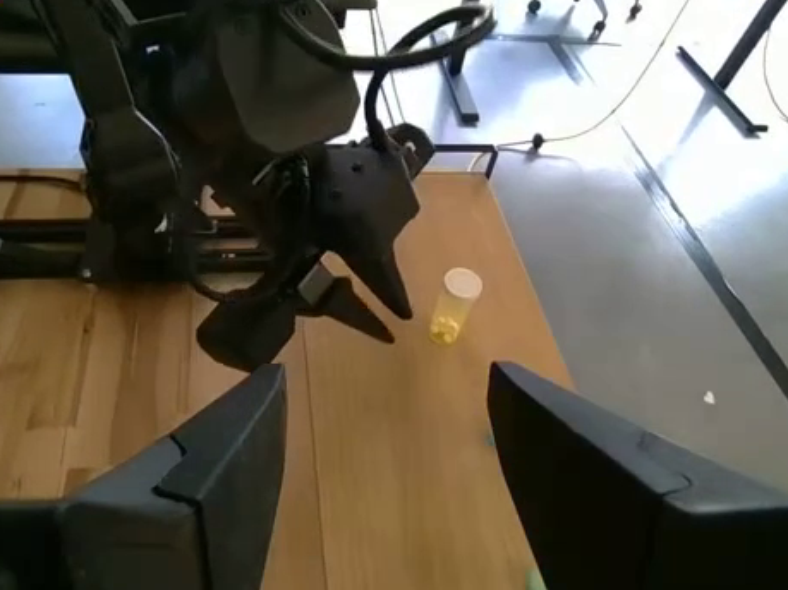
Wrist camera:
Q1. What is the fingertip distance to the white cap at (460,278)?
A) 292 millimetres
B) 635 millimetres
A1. A

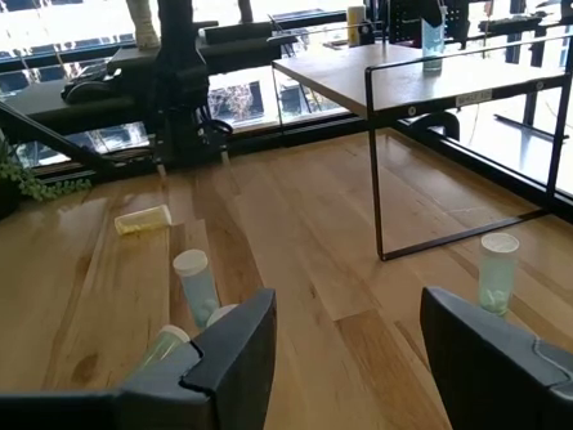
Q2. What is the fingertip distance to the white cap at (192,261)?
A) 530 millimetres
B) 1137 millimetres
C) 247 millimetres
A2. C

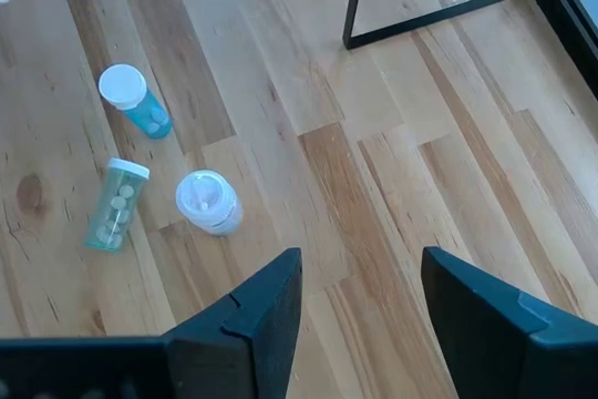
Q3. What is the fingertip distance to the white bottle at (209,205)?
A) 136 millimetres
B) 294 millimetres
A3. A

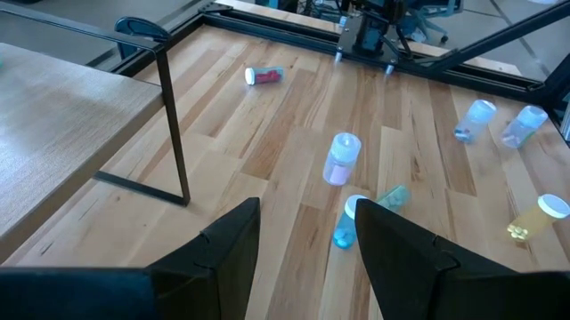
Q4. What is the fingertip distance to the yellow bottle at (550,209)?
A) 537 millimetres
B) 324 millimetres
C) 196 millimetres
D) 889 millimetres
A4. B

